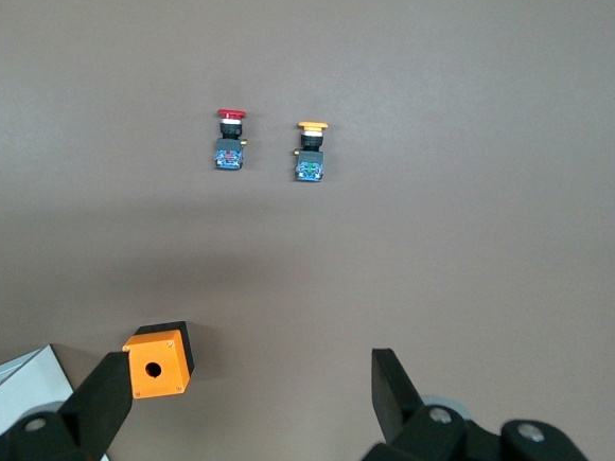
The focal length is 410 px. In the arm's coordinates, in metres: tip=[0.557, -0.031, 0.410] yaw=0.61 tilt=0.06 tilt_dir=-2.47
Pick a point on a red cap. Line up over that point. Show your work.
Red cap: pixel (227, 113)
Spot straight below the gripper: (285, 215)
Gap right in the picture ≈ -0.072 m
Gap up in the picture ≈ 0.138 m
Picture right, in the arm's axes = (cos(yaw), sin(yaw)) = (cos(0.61), sin(0.61)) = (0.820, 0.573)
Picture up, in the arm's axes = (-sin(yaw), cos(yaw)) = (-0.573, 0.820)
Move = gap right × picture right + gap up × picture up = -0.072 × (0.820, 0.573) + 0.138 × (-0.573, 0.820) = (-0.138, 0.072) m
Target = tip + move = (0.557, -0.031) + (-0.138, 0.072) = (0.419, 0.041) m
Length of the move = √((-0.138)² + 0.072²) = 0.156 m
Already lined up (within 0.02 m)? 0.156 ≥ 0.02, so no
